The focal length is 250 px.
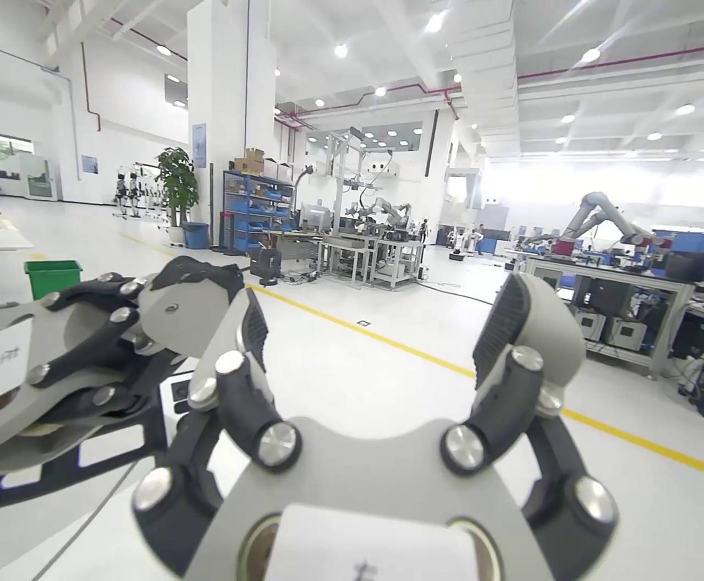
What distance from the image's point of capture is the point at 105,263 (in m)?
3.035

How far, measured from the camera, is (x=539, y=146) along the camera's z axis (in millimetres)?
6423

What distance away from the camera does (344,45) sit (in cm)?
486.0

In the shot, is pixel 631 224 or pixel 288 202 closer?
pixel 631 224

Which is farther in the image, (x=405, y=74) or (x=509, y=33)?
(x=405, y=74)

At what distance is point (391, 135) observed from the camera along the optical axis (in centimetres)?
704.6

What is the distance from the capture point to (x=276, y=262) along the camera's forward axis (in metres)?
3.810

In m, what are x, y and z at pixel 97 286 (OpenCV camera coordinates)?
(-0.148, 0.008, 0.132)

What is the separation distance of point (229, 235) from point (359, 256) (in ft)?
7.845

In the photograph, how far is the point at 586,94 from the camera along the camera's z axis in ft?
15.862

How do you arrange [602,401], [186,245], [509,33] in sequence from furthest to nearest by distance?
[186,245] > [509,33] > [602,401]

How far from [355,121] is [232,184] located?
4464 millimetres

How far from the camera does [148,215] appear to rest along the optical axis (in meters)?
5.371

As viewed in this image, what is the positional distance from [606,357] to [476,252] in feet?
16.136

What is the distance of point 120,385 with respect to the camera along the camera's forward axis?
114 mm

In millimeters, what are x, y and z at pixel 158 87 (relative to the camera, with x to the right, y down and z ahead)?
(-5036, -4327, 5746)

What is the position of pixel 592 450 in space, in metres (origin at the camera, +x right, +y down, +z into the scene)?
(1.253, 1.020, 1.402)

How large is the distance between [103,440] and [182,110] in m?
8.509

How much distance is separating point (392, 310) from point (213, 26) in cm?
484.3

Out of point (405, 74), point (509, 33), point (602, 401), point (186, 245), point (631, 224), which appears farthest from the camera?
point (405, 74)

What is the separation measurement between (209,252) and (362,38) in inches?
194.46

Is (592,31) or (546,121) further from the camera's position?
(546,121)

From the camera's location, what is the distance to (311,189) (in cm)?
585.9
